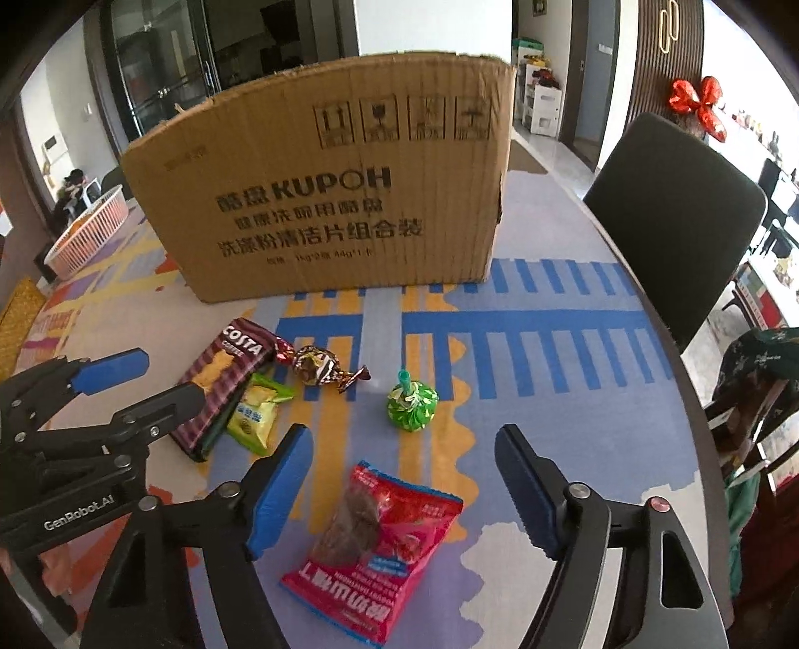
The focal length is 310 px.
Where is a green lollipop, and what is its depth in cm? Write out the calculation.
Location: (412, 405)
Edges: (389, 392), (434, 414)
Size in the image = √((434 − 389)² + (414 − 392)²) = 50 px
Actual size ≈ 2.4 cm
Distance from the camera = focal length × actual size / size in the image = 310 × 2.4 / 50 = 14.9 cm
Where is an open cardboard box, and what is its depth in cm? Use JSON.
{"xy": [330, 190], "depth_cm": 14.5}
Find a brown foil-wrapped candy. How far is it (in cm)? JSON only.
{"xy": [317, 367], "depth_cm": 16.2}
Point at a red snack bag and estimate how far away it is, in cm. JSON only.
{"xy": [380, 544], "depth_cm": 10.9}
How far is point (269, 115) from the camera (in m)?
0.105
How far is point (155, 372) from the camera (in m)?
0.186
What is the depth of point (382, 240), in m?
0.177
